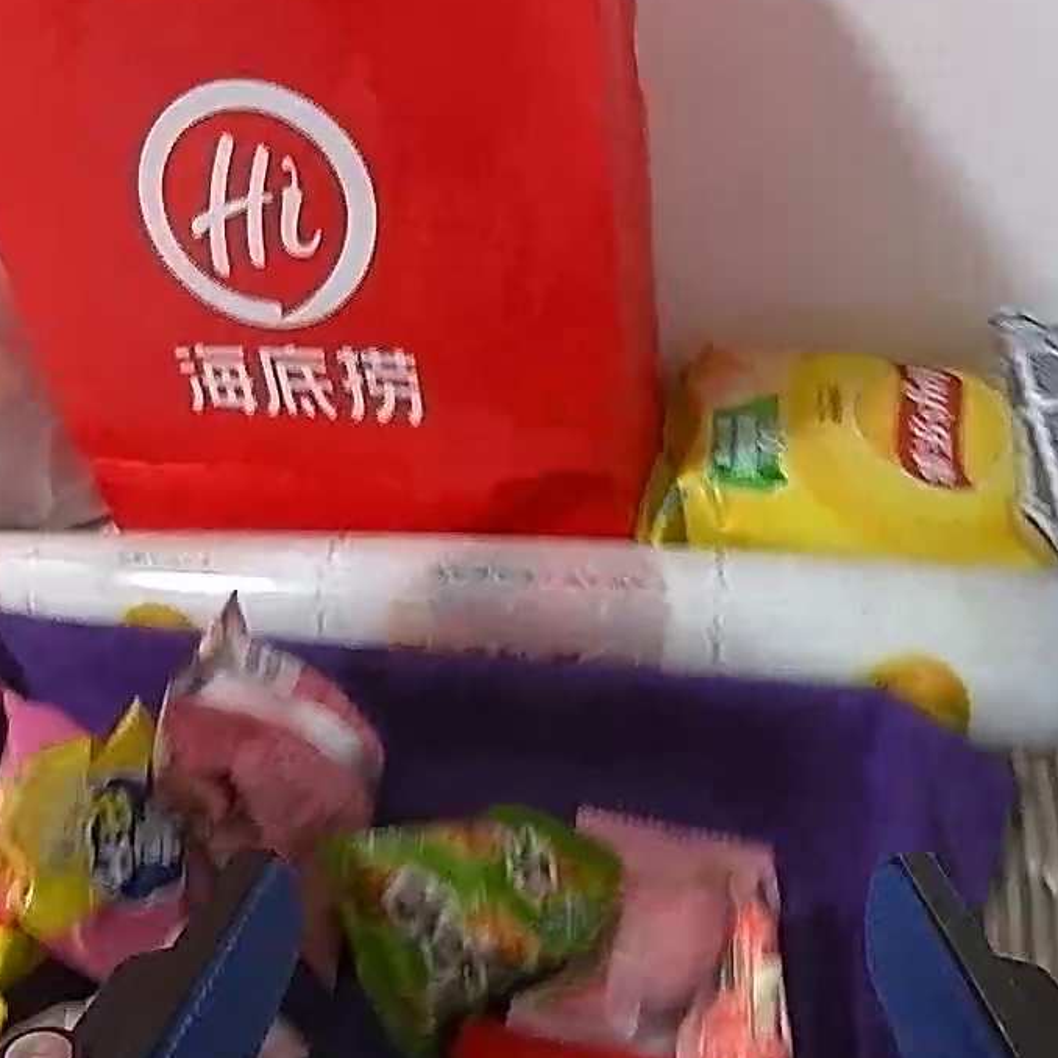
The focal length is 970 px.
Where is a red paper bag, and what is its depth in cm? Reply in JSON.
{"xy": [298, 99], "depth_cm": 23.1}
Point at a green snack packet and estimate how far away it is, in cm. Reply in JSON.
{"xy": [454, 916], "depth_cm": 21.6}
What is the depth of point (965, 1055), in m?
0.08
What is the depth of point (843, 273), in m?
0.37
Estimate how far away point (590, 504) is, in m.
0.32
